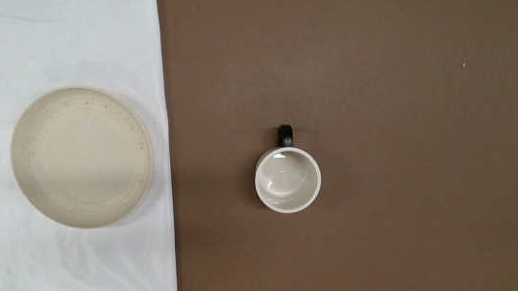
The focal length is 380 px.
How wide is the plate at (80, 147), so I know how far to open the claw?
22.2 centimeters
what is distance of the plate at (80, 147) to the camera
61.0 centimeters
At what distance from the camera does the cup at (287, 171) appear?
61.9 centimeters
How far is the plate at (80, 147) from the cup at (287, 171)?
34.1 centimeters
